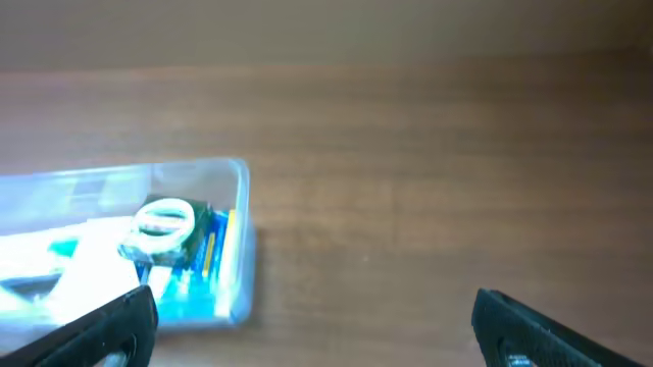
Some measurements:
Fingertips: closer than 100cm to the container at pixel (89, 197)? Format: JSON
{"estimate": true}
